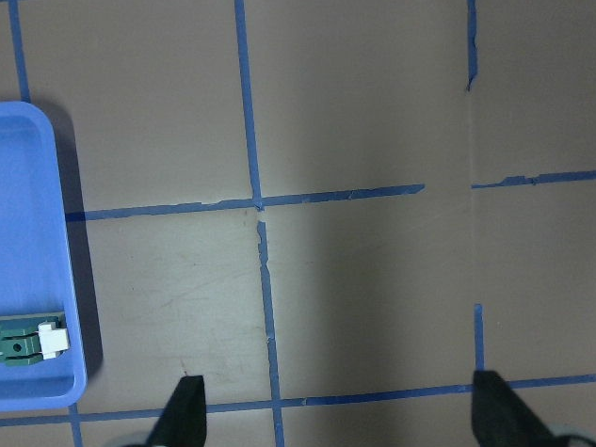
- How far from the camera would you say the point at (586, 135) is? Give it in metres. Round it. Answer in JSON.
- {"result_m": 0.47}
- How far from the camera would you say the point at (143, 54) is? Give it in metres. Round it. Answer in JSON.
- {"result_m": 0.47}
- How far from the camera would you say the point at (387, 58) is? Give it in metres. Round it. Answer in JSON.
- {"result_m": 0.47}
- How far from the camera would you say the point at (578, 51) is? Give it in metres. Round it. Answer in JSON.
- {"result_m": 0.46}
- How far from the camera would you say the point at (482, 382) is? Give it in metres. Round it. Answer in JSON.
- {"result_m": 0.14}
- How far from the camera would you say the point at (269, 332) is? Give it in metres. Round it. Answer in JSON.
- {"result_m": 0.50}
